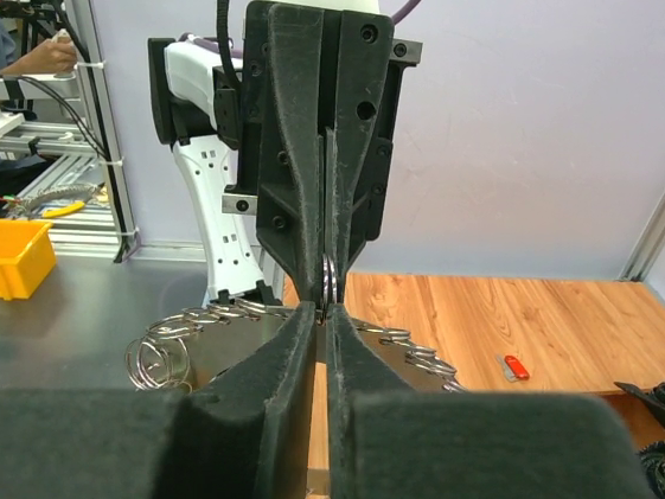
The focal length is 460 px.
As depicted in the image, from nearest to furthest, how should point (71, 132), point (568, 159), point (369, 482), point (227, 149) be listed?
point (369, 482) < point (227, 149) < point (568, 159) < point (71, 132)

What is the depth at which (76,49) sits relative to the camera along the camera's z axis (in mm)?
666

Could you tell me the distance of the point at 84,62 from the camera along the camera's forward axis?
68.0cm

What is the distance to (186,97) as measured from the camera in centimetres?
48.5

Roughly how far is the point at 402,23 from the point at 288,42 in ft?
1.900

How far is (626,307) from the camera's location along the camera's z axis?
32.79 inches

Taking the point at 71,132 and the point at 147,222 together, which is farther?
the point at 71,132

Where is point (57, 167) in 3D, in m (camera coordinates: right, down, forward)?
(-0.667, -0.198, 1.125)

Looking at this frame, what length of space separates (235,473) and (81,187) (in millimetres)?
1137

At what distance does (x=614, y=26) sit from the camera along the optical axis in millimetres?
695

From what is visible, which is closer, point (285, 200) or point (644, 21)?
point (285, 200)

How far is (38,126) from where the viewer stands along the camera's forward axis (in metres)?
1.266

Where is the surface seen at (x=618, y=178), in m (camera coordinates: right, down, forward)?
(0.529, -0.132, 0.837)

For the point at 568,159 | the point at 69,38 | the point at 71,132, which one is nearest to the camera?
the point at 69,38

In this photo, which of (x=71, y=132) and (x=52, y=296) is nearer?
(x=52, y=296)

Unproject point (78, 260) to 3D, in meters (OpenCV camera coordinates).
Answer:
(-0.456, 0.019, 0.833)

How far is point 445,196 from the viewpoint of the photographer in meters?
0.849

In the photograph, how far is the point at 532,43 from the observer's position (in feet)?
2.318

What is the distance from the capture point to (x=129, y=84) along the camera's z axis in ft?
2.353

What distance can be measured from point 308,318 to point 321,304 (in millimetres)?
26

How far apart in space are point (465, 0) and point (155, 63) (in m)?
0.454

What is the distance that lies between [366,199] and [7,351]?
664 millimetres

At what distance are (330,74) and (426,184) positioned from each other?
2.203ft
